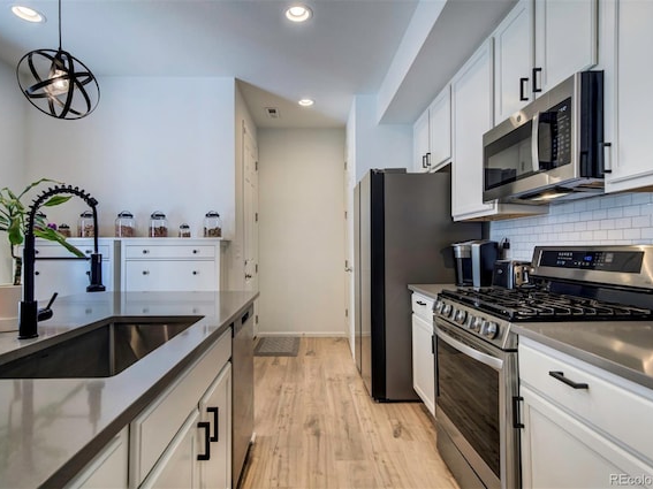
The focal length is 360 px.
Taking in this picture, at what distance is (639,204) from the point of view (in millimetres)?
1493

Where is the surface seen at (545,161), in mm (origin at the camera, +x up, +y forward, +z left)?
(348, 1532, -918)

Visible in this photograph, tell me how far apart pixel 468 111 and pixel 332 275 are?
111 inches

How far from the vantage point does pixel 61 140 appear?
3330 millimetres

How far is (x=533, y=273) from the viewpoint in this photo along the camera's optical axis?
1.98 m

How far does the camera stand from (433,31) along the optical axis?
208 centimetres

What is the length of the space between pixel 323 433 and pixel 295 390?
2.36 ft

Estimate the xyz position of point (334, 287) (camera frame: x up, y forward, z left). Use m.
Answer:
(-0.56, 4.72, -0.10)

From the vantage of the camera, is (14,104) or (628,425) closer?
(628,425)

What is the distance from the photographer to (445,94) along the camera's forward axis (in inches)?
108

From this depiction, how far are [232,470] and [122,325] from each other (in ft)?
2.49

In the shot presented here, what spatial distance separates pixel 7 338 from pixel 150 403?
64 cm

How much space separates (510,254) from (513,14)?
1.40 metres

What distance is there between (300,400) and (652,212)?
2.37 m

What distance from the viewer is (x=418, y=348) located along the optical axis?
2464 millimetres

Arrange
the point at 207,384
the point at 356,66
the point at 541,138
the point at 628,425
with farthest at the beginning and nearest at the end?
the point at 356,66 > the point at 541,138 > the point at 207,384 > the point at 628,425

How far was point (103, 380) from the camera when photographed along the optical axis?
0.72m

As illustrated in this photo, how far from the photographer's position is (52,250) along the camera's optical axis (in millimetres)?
2967

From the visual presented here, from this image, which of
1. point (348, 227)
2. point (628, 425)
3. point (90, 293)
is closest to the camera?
point (628, 425)

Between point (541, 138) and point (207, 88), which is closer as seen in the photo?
point (541, 138)

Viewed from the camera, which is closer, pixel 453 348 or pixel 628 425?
pixel 628 425

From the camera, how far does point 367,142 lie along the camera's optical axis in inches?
144

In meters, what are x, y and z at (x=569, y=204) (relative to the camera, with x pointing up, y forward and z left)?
(0.21, 1.89, -1.26)
